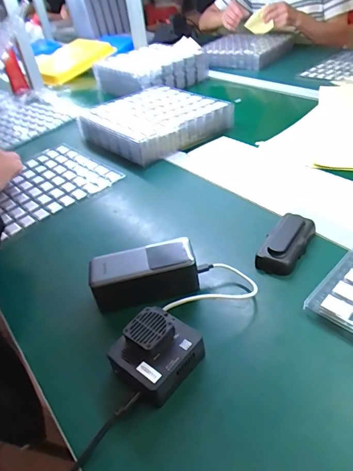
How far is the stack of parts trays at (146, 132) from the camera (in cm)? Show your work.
Edge pixels: (95, 144), (225, 101)
Actual size ~ 32.3 cm
Size in pixels = sqrt((225 - 95)**2 + (144 - 101)**2) = 137 px
Focal length ~ 370 px
Depth = focal length * actual size / size in pixels = 370 * 32.3 / 137 = 87.2 cm
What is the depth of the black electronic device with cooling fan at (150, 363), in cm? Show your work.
Edge pixels: (183, 322), (129, 385)
Actual size ~ 8.6 cm
Size in pixels = sqrt((183 - 129)**2 + (385 - 322)**2) = 83 px
Depth = focal length * actual size / size in pixels = 370 * 8.6 / 83 = 38.3 cm
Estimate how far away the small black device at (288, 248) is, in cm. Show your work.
Edge pixels: (301, 216), (267, 273)
Actual size ~ 8.9 cm
Size in pixels = sqrt((301 - 267)**2 + (273 - 216)**2) = 66 px
Depth = focal length * actual size / size in pixels = 370 * 8.9 / 66 = 49.9 cm
